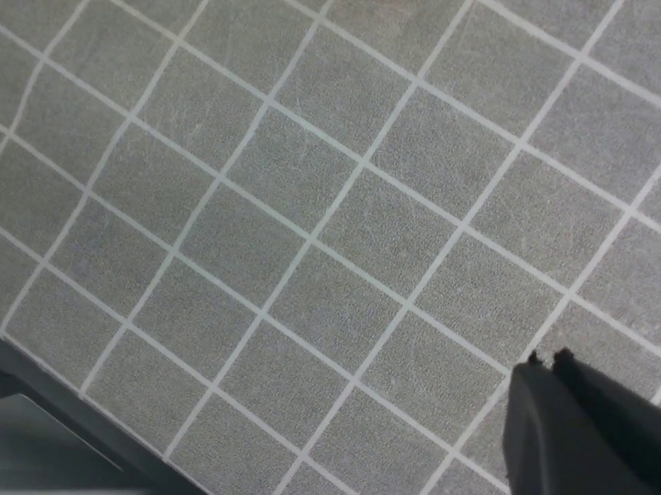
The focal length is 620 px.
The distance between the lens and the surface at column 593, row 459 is 8.4cm.
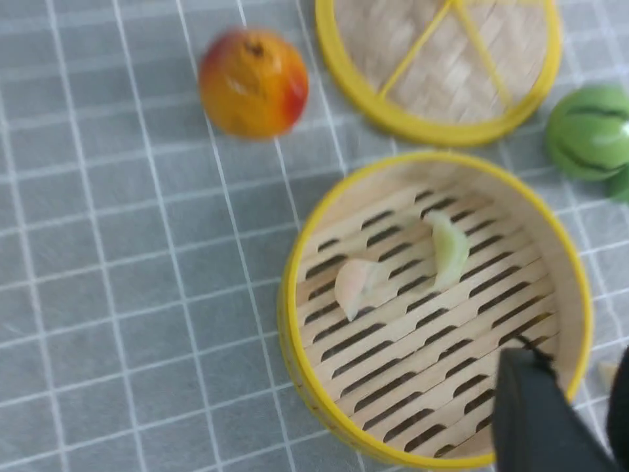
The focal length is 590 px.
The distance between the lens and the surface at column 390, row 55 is 50.5cm.
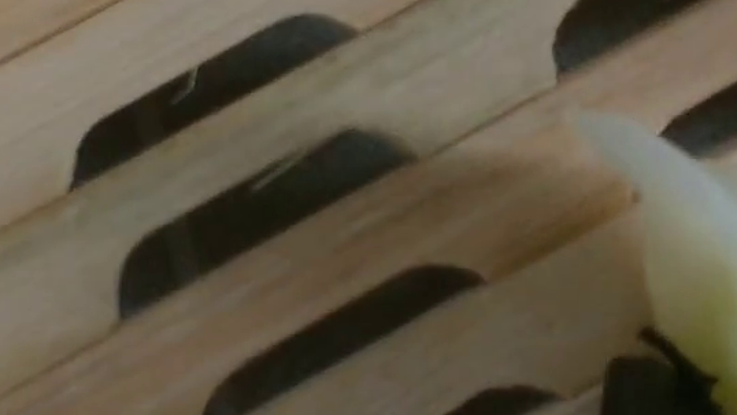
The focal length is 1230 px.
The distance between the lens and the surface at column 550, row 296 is 11.7cm.
